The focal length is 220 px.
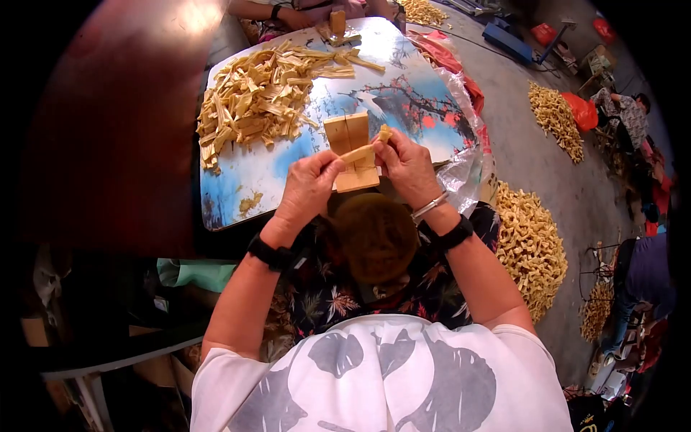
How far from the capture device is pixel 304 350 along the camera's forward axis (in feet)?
0.895

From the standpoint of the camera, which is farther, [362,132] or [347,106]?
[347,106]

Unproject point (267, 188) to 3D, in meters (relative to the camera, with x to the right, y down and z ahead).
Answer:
(-0.143, -0.087, 0.386)

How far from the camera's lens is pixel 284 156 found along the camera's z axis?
1.297ft

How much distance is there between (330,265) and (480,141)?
43.5cm

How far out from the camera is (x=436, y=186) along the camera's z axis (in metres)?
0.273

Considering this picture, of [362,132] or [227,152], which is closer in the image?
[362,132]

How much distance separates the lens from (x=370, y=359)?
236mm

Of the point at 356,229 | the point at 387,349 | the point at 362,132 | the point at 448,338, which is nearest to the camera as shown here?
the point at 448,338

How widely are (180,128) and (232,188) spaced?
0.251 meters

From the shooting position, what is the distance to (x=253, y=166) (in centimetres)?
39.8

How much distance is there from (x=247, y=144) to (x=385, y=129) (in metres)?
0.292

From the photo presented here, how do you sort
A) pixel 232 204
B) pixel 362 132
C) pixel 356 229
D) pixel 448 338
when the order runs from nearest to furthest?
pixel 448 338 < pixel 362 132 < pixel 232 204 < pixel 356 229

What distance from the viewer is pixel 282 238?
0.898 ft

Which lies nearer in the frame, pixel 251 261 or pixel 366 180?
pixel 251 261

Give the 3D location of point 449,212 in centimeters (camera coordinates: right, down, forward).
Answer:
(13.8, -3.0, 26.9)

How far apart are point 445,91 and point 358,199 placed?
1.367 feet

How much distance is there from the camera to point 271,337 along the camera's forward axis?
72.5cm

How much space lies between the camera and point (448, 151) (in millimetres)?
371

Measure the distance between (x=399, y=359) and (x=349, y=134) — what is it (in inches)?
13.14

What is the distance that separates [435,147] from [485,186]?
36.5 centimetres

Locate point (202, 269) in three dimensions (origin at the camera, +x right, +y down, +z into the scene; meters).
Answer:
(-0.436, 0.106, 0.570)

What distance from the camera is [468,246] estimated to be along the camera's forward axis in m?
0.264
